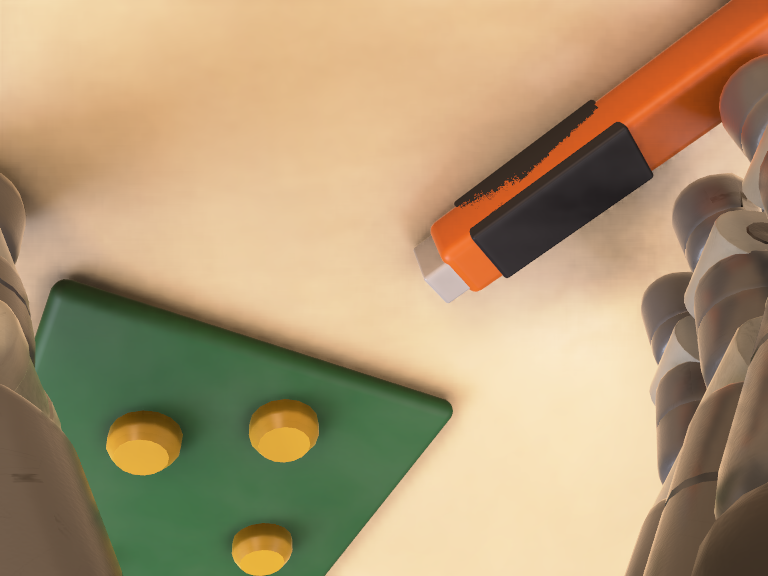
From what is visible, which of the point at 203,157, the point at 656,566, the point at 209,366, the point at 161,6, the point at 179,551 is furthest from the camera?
the point at 179,551

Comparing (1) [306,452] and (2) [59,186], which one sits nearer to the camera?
(2) [59,186]

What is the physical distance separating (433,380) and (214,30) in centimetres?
12.7

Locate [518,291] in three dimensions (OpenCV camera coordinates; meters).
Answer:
(0.042, 0.001, 0.197)

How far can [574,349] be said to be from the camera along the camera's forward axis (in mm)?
215

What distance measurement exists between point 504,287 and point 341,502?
10.1 cm

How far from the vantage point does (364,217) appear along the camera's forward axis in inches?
6.88

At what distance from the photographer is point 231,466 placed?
0.212 meters

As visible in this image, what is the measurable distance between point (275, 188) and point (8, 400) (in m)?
0.092

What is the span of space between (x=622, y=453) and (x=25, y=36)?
0.785 ft

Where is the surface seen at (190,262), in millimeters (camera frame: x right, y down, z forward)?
(-54, -7, 175)

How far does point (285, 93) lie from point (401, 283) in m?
0.065

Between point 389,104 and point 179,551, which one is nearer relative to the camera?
point 389,104

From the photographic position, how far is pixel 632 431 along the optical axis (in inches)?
9.60

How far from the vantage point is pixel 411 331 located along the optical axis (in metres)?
0.200

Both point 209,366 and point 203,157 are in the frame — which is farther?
point 209,366

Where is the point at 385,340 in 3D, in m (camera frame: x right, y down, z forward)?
(0.000, 0.017, 0.201)

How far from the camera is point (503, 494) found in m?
0.255

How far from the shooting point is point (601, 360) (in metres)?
0.220

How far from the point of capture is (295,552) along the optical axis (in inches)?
9.63

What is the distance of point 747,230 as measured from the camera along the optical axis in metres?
0.135

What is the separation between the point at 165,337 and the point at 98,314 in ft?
0.061

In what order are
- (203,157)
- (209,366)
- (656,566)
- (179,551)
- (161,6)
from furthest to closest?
1. (179,551)
2. (209,366)
3. (203,157)
4. (161,6)
5. (656,566)
